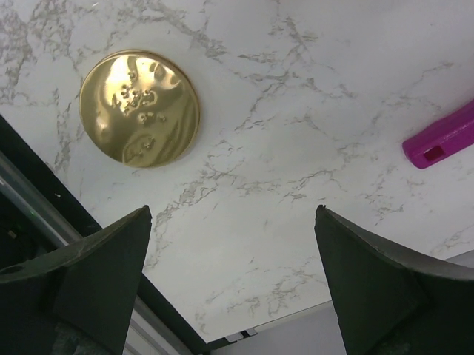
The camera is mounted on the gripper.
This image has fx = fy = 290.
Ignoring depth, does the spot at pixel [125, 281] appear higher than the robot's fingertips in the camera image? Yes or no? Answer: No
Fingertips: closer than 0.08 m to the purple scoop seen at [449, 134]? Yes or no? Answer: No
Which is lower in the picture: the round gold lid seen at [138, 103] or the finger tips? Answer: The finger tips
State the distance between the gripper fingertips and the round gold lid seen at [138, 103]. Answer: 112 mm
